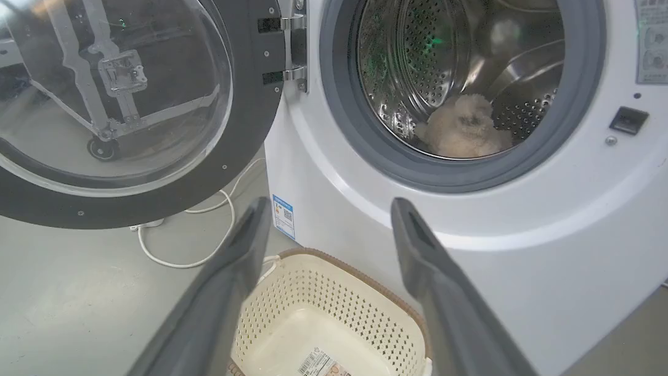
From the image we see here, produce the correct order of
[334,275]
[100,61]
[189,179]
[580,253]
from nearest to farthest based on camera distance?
[100,61]
[580,253]
[189,179]
[334,275]

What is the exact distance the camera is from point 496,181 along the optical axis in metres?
0.38

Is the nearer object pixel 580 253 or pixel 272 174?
pixel 580 253

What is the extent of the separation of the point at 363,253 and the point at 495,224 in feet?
0.82

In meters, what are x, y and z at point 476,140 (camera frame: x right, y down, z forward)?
(0.239, -0.079, 0.514)

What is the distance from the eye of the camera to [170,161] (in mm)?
370

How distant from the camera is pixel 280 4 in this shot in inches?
17.65

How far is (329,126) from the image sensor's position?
1.698 feet

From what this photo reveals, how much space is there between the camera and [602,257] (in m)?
0.32

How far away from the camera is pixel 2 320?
56.7 cm

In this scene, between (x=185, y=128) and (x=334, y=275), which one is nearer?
(x=185, y=128)

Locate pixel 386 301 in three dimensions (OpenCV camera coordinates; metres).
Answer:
(0.086, 0.187, 0.501)

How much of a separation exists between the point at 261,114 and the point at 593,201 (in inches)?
17.26

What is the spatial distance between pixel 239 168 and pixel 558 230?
450mm

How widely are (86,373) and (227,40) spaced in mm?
626

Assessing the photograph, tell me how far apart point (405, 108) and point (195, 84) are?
54.6 centimetres

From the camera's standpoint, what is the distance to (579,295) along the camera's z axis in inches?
13.74

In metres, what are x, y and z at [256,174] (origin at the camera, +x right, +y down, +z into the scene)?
(-0.270, -0.048, 1.031)

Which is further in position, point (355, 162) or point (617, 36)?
point (355, 162)

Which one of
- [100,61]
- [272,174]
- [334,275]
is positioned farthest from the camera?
[272,174]

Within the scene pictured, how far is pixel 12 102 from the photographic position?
0.27 metres

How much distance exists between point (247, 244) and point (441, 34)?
751 millimetres

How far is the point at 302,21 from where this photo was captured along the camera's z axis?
0.45 metres
